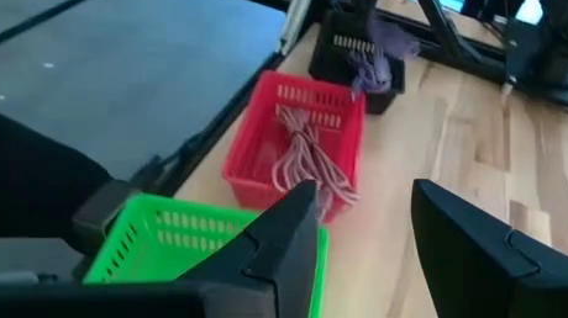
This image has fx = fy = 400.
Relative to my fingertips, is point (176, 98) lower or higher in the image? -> Higher.
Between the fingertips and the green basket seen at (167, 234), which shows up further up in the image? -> The fingertips.
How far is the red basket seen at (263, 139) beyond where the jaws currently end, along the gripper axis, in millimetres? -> ~308 millimetres.
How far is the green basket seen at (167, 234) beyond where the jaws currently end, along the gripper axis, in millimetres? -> ~179 millimetres.
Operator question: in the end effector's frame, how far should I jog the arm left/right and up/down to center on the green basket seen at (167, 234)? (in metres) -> Left by 0.146 metres / down by 0.142 metres.
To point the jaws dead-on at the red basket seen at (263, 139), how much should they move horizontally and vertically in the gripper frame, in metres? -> Left by 0.085 metres / down by 0.111 metres.
